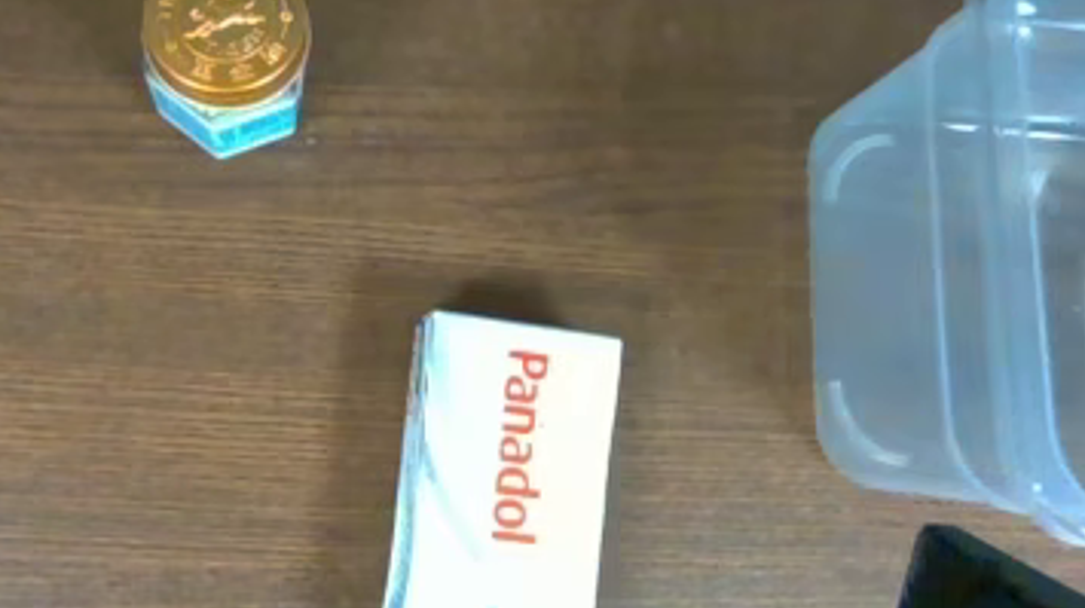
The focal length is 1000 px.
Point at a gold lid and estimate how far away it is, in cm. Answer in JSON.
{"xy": [224, 44], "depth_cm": 23.8}
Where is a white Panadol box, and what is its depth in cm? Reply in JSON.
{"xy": [499, 554], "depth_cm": 23.8}
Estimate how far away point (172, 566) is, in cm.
25.7
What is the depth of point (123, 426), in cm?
26.3
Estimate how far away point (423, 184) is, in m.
0.29
